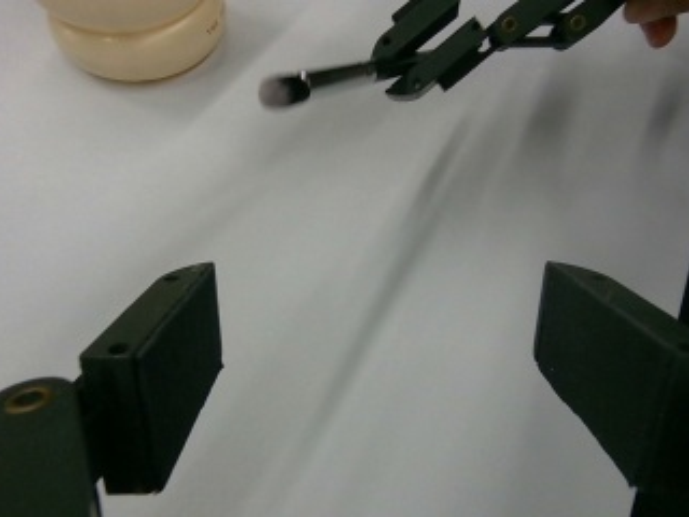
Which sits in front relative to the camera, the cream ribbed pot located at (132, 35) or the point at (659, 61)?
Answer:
cream ribbed pot located at (132, 35)
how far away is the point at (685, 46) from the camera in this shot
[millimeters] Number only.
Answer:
317
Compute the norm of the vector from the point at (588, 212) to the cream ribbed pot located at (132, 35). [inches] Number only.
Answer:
10.2
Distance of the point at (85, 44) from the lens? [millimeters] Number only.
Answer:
249
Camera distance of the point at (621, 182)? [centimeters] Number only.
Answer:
25.7
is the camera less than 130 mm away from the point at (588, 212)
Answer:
no
